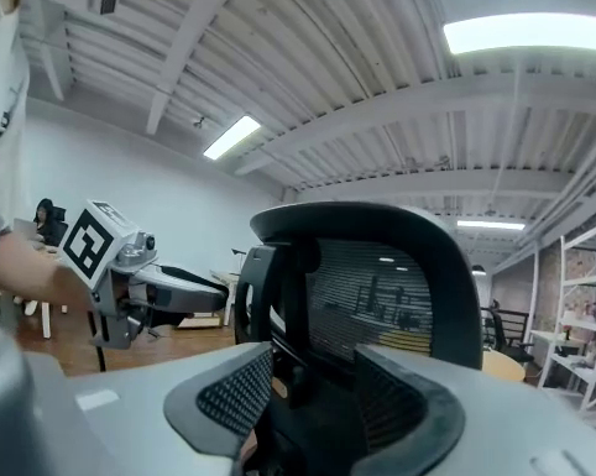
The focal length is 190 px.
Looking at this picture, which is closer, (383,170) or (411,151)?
(411,151)

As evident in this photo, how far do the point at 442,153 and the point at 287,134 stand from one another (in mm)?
2275

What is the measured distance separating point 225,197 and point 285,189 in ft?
5.03

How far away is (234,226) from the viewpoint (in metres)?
3.92

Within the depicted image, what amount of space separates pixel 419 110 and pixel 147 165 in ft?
12.82

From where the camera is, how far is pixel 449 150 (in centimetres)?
201.0

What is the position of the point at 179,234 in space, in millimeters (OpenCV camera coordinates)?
(-2184, -91, 3190)

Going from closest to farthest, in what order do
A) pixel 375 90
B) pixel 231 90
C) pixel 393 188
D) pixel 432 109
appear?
pixel 432 109 < pixel 375 90 < pixel 231 90 < pixel 393 188

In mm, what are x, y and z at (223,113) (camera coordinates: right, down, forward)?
(-1123, -1854, 2443)

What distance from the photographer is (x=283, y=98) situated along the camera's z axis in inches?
80.55

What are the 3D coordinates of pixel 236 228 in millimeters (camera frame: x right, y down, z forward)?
(-1315, -219, 3950)

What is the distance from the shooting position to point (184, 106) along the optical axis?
232.7 cm

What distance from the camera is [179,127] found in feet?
9.46

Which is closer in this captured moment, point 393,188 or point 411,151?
point 411,151

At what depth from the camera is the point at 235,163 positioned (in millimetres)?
3758

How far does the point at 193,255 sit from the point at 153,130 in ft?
7.46

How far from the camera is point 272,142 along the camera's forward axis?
286.5 cm

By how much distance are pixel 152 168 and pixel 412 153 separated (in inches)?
165.17

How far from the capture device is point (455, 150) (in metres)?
1.94

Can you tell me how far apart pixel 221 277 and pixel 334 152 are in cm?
278.8

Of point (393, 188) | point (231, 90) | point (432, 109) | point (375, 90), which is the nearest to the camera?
point (432, 109)

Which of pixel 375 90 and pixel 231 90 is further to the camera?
pixel 231 90

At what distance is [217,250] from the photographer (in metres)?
3.70
